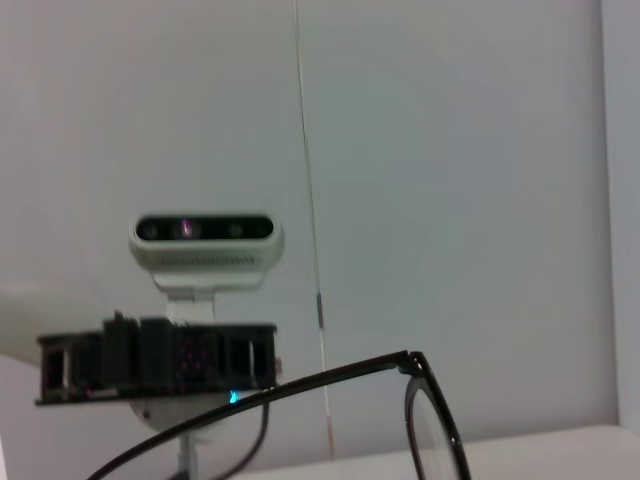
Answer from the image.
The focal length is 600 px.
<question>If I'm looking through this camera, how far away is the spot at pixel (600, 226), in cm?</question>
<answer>76.7 centimetres.</answer>
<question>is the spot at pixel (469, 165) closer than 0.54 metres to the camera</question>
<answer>Nope.</answer>
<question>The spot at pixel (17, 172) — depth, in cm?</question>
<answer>66.8 centimetres.</answer>
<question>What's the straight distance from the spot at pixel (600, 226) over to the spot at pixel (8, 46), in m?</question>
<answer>0.718 metres.</answer>
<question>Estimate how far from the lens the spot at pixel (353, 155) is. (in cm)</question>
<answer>72.3 centimetres.</answer>
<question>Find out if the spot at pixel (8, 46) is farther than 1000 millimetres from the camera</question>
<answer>Nope.</answer>
